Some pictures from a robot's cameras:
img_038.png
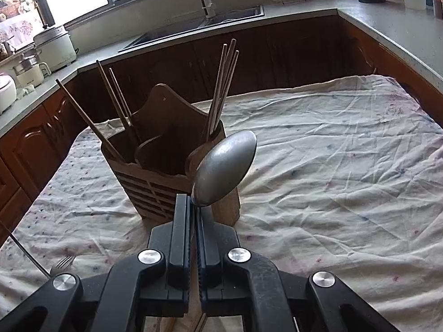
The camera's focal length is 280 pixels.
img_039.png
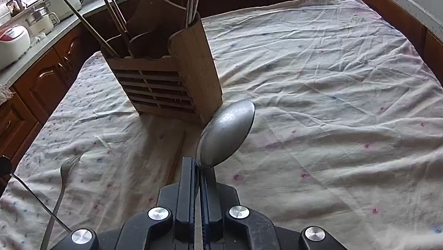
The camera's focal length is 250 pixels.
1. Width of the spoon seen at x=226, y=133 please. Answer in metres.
0.02
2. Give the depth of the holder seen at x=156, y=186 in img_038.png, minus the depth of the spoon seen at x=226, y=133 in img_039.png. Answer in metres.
0.20
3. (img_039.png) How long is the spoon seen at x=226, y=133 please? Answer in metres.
0.04
